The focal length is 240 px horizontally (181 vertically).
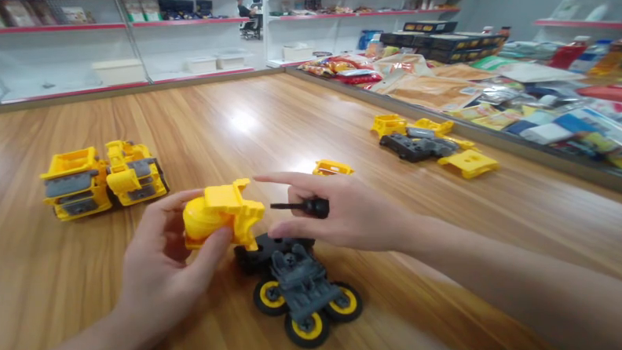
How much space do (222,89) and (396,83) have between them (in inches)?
19.87

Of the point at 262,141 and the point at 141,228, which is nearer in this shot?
the point at 141,228

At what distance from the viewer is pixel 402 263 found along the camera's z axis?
30.5 centimetres

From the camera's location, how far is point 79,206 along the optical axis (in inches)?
9.77

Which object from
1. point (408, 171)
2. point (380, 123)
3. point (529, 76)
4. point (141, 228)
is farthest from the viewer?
point (529, 76)

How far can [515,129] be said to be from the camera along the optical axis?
0.534 m

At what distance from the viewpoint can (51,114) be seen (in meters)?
0.467

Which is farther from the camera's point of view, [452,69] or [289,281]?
[452,69]

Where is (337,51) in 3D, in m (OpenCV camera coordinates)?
(0.406, -2.446, 3.401)

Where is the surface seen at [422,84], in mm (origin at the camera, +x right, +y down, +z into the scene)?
(288, -320, 663)

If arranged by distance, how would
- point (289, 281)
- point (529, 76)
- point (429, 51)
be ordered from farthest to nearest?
point (429, 51)
point (529, 76)
point (289, 281)

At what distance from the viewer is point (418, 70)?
0.726m

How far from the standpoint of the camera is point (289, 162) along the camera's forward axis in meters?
0.414

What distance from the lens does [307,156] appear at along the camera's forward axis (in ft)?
1.418

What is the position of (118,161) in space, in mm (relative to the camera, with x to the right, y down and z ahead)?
(-226, -18, 251)

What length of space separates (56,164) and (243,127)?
317 millimetres

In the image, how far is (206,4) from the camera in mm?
1892

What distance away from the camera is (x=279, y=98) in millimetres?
630

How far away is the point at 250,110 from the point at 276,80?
0.274 m

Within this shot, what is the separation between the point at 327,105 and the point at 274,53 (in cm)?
282.8

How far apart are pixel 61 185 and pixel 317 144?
383 millimetres

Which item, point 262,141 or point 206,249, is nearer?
point 206,249

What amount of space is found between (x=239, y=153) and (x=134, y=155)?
0.168 meters
